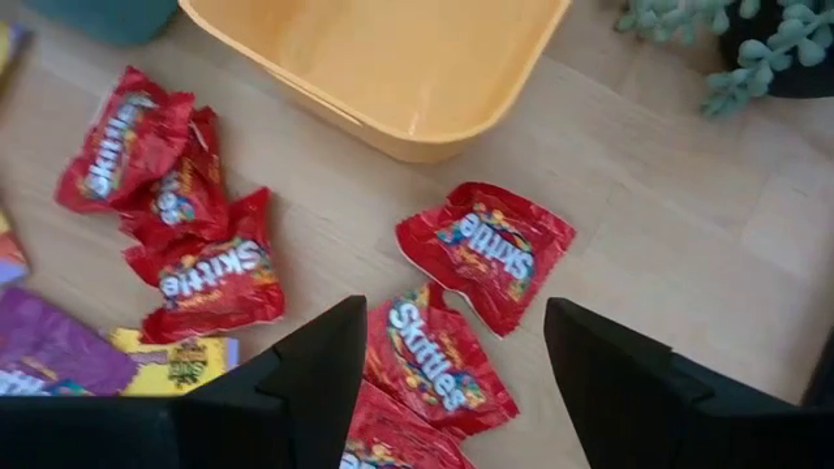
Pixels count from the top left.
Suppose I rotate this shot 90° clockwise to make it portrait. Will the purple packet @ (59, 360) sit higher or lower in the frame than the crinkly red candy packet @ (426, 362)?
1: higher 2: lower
1
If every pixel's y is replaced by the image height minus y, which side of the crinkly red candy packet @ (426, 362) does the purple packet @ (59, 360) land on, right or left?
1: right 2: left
2
